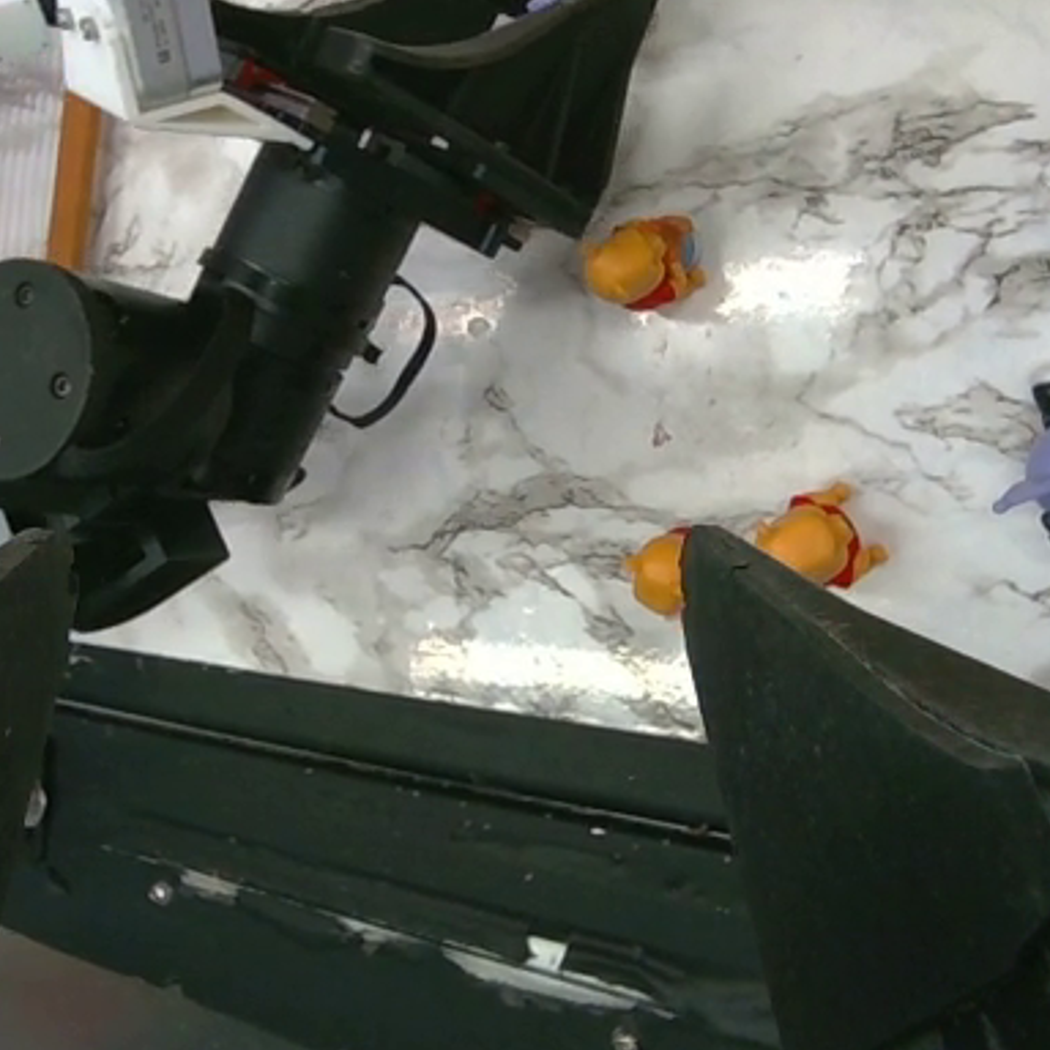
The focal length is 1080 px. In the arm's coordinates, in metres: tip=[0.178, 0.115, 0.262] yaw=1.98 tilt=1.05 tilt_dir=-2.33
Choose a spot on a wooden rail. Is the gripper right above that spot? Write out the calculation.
Wooden rail: at (69, 162)
Going straight down, the gripper lands at: (796, 503)
Error right in the picture ≈ -0.342 m
Error up in the picture ≈ 0.165 m
Picture right, in the arm's axes = (cos(yaw), sin(yaw)) = (cos(1.98), sin(1.98)) = (-0.398, 0.917)
Picture up, in the arm's axes = (-sin(yaw), cos(yaw)) = (-0.917, -0.398)
Move = error right · picture right + error up · picture up = -0.342 · (-0.398, 0.917) + 0.165 · (-0.917, -0.398) = (-0.015, -0.379) m
Goal = tip + move = (0.178, 0.115) + (-0.015, -0.379) = (0.163, -0.264) m
Distance to move = √((-0.015)² + (-0.379)²) = 0.379 m
Lined up (within 0.02 m)? 0.379 ≥ 0.02, so no
